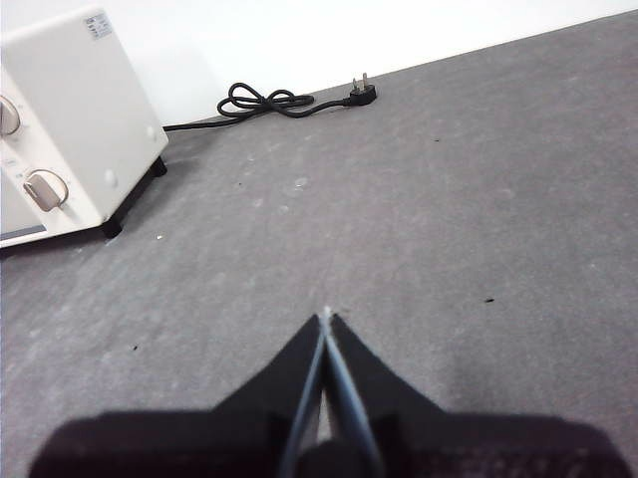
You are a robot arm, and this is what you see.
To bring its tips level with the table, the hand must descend 12 cm.
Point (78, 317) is 0 cm above the table.
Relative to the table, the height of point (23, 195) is 8 cm.
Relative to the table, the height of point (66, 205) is 6 cm.
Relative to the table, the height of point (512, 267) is 0 cm.
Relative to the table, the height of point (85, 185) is 7 cm.
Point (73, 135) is 11 cm above the table.
